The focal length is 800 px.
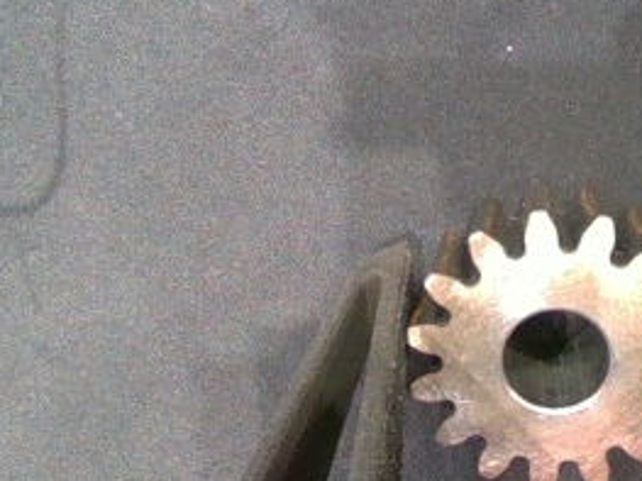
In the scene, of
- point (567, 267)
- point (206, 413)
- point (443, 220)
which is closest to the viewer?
point (567, 267)

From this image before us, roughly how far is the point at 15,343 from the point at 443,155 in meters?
0.085

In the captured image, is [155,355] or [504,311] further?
[155,355]

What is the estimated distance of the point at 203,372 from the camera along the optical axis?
0.148 metres

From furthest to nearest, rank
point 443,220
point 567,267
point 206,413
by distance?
point 206,413, point 443,220, point 567,267

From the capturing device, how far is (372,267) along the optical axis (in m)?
0.114

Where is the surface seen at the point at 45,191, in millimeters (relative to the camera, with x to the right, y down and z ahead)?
(-45, -8, 145)

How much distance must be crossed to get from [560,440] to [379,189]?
49 millimetres

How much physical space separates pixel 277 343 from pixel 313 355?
0.046 m

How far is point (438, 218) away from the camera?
0.130m

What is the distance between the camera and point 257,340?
14.4cm

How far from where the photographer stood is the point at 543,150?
0.123 meters

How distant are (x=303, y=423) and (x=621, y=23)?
0.249 feet

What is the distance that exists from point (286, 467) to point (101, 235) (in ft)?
0.246

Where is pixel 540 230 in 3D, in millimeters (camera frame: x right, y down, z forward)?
(30, -1, 104)

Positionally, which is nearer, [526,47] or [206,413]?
[526,47]

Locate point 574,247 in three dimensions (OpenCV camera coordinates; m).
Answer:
(0.035, 0.001, 0.105)

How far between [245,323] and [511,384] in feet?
0.171

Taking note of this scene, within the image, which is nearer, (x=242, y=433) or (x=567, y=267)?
(x=567, y=267)

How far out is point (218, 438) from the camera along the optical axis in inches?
5.93

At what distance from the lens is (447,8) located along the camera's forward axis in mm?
121

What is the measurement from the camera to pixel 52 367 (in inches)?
6.08

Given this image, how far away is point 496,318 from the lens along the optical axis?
10.7cm
